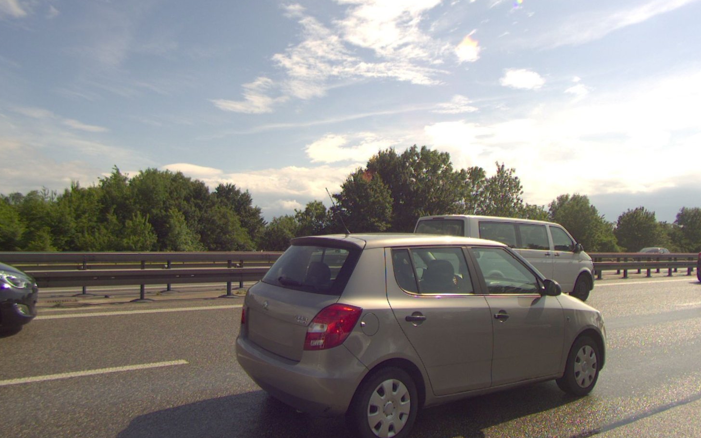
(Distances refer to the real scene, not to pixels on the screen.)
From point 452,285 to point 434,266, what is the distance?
20 centimetres

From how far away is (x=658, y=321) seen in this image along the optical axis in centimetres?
897

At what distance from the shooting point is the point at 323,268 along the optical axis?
3.18 meters

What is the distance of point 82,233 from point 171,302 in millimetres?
43724

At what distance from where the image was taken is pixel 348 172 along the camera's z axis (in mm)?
47073

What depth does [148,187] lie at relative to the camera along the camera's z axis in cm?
5207

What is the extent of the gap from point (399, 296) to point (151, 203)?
56.1 metres

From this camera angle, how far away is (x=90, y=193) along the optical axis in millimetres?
54177

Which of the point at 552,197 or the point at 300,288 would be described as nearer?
the point at 300,288

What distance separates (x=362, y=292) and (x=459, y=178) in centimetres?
5250

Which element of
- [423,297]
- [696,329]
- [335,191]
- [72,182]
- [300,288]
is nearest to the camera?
[300,288]

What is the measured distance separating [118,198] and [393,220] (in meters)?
30.6

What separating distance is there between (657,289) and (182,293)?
13.9 metres

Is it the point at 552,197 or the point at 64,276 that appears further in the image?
the point at 552,197

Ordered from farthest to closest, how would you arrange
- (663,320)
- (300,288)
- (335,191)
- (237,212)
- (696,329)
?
(237,212)
(335,191)
(663,320)
(696,329)
(300,288)

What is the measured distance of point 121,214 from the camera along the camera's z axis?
169ft

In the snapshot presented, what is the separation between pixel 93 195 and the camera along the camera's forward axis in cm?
5379

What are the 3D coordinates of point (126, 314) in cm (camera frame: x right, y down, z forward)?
(-389, 159, 787)

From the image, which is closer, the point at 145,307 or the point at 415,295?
the point at 415,295

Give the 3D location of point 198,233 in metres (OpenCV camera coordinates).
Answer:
(-18.45, 1.70, 55.76)

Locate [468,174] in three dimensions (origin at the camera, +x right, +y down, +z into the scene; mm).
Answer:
(13923, -5087, 57778)

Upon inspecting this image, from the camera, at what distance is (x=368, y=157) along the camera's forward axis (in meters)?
53.6

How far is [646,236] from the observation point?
247ft
